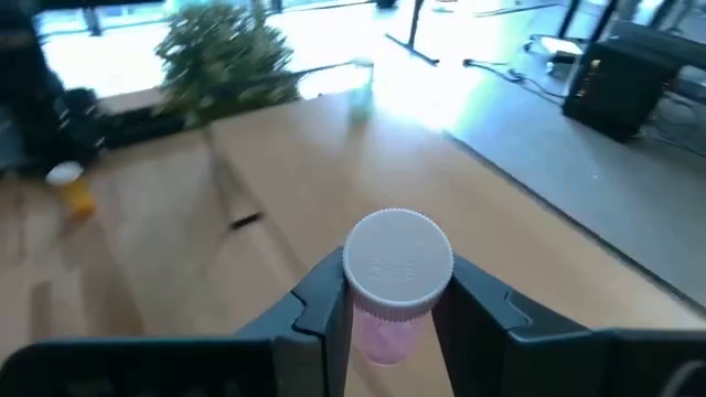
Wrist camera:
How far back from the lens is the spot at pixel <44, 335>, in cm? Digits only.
33.2
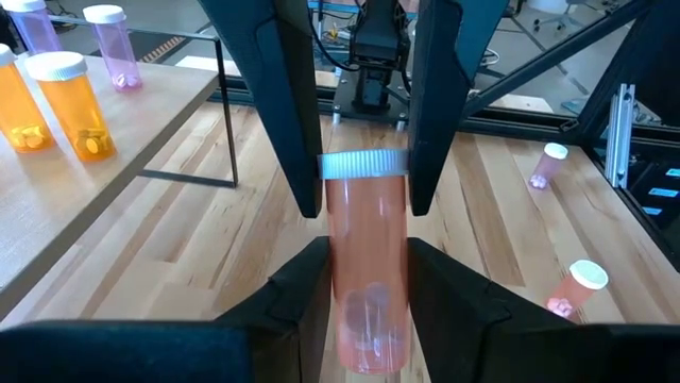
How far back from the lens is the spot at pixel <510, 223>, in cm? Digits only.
42.3
